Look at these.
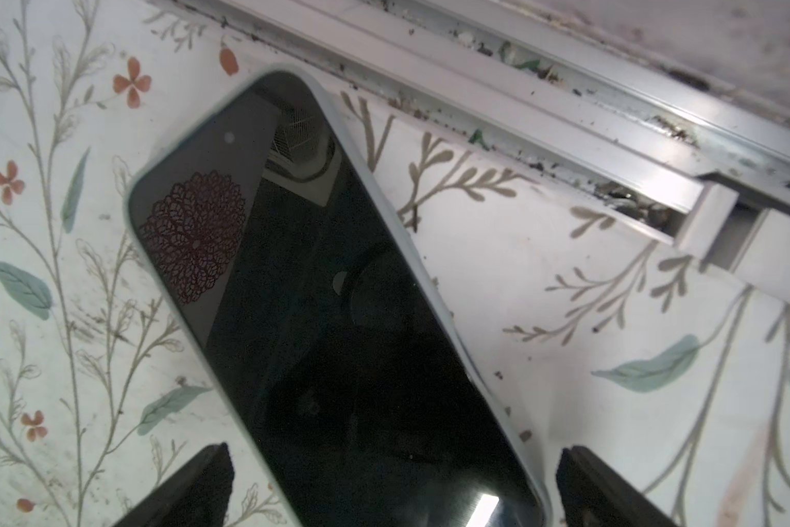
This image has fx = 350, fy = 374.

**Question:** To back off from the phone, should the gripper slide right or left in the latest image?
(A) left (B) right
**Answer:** B

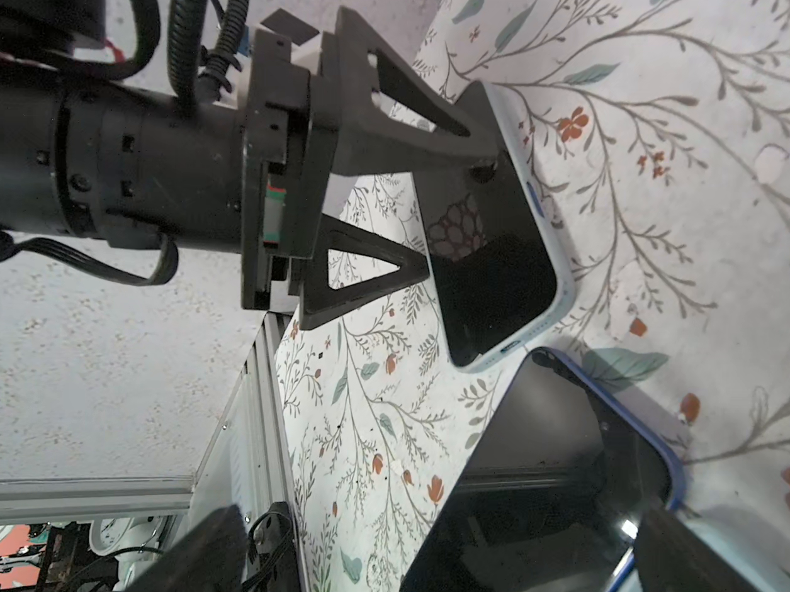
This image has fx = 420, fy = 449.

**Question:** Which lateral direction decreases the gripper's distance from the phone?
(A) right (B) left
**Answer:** A

